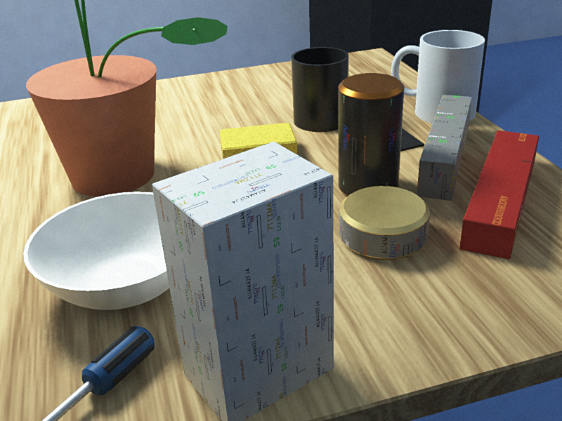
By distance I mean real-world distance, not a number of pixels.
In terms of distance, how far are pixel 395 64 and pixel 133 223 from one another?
435mm

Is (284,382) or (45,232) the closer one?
(284,382)

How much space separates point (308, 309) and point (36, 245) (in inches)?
10.52

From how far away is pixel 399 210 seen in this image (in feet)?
1.98

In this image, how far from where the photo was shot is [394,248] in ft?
1.92

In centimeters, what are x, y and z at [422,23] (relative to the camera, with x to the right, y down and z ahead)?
(51.5, -68.1, 233.8)

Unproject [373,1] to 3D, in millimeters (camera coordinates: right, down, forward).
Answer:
(322, -729, 2241)

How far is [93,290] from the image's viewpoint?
49.3 cm

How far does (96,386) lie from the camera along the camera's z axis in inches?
18.03

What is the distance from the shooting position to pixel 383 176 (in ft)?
2.19

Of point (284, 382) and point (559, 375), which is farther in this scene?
point (559, 375)

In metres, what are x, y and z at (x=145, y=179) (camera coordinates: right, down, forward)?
(-0.155, -0.036, 0.739)

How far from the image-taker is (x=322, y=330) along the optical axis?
0.45 meters

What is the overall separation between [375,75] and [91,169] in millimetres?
319

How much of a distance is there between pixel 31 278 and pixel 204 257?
29.9 cm

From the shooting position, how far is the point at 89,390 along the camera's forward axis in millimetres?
457

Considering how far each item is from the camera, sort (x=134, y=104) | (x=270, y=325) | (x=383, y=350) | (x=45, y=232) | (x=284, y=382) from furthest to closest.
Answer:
(x=134, y=104), (x=45, y=232), (x=383, y=350), (x=284, y=382), (x=270, y=325)

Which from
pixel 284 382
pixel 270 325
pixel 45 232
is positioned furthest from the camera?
pixel 45 232

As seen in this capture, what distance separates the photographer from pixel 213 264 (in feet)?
1.21

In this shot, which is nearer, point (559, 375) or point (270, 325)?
point (270, 325)

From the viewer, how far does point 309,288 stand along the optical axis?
42.6 cm

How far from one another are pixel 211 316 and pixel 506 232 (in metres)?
0.31

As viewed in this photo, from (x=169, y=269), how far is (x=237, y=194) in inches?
3.21
